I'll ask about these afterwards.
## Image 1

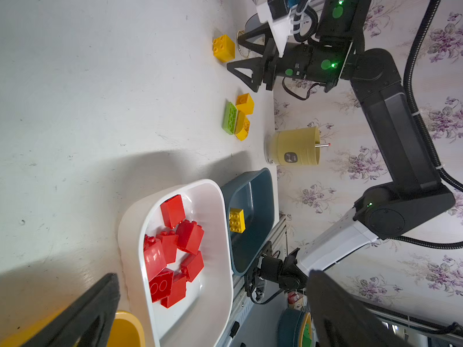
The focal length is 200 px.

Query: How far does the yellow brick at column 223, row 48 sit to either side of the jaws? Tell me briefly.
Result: 24 millimetres to the right.
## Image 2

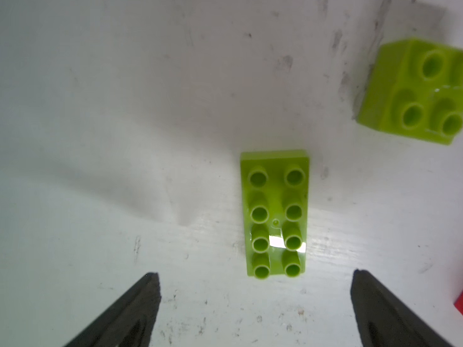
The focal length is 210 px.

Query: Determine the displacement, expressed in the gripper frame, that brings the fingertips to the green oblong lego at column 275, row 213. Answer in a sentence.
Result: The green oblong lego at column 275, row 213 is 10 millimetres to the right, 21 millimetres up and 20 millimetres forward.
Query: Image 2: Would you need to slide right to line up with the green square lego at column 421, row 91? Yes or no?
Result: Yes
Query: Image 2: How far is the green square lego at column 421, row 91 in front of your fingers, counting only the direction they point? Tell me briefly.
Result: 20 millimetres or so.
